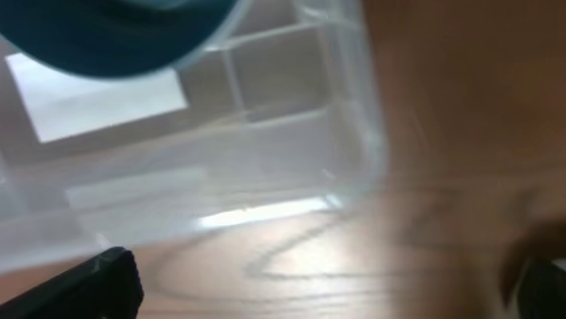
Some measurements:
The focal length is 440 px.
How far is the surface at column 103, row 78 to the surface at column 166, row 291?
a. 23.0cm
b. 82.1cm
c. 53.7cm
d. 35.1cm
a
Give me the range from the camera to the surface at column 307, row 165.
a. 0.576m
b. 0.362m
b
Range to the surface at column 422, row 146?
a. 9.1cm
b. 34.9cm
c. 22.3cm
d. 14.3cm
b
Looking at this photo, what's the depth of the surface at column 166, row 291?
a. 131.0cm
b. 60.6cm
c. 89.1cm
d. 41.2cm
d
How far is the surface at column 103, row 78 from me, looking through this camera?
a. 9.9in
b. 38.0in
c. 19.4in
a
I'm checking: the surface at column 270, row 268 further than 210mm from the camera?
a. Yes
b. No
a
